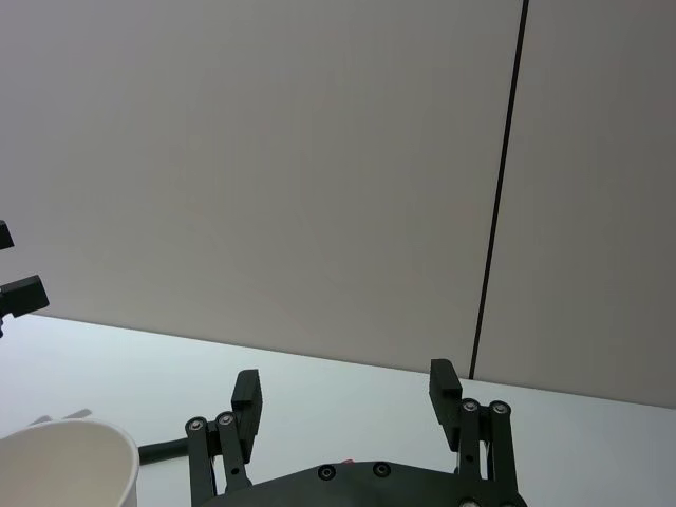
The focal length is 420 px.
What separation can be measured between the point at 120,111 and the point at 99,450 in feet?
1.115

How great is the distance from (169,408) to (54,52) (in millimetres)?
368

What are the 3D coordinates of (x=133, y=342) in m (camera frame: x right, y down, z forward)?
(-0.236, 0.104, 0.484)

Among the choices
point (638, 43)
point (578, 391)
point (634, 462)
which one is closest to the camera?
point (638, 43)

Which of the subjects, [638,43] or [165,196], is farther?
[165,196]

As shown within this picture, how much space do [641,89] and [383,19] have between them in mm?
200

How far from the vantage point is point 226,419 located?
0.138 m

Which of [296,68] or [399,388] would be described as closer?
[296,68]

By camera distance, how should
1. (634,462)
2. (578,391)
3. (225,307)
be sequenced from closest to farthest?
(634,462) → (578,391) → (225,307)

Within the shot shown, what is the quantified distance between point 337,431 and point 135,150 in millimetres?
343

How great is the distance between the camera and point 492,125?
1.110 ft

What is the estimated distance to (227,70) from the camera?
1.237ft

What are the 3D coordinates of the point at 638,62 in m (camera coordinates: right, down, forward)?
(0.220, -0.139, 0.299)

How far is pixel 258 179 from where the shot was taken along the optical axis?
1.337ft

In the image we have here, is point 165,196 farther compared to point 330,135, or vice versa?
point 165,196

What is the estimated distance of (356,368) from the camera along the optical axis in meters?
0.444

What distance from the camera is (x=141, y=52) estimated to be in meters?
0.391

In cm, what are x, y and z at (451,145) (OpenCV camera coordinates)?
(9.9, -9.2, 35.2)

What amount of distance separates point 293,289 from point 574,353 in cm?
28.1

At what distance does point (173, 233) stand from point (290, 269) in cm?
13.8

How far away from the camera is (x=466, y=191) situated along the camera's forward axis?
0.362m

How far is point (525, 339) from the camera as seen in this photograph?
0.397m

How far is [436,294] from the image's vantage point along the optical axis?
0.403m
